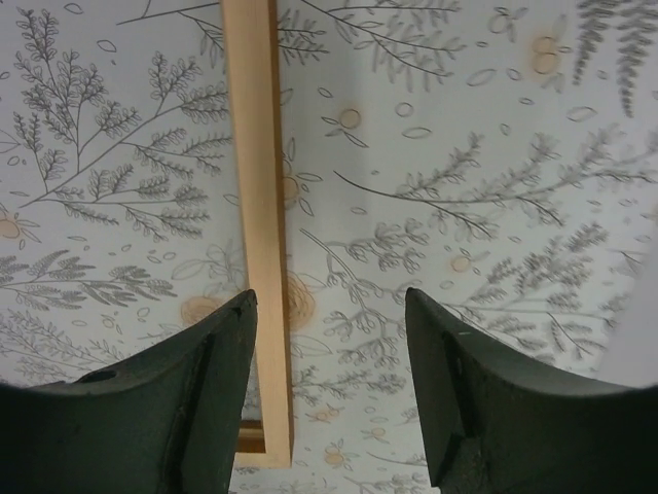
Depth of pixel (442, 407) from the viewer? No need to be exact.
about 4 inches
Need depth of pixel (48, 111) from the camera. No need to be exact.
about 7 inches
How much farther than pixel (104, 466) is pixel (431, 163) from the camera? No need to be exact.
about 5 inches
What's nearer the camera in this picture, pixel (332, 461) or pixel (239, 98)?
pixel (239, 98)
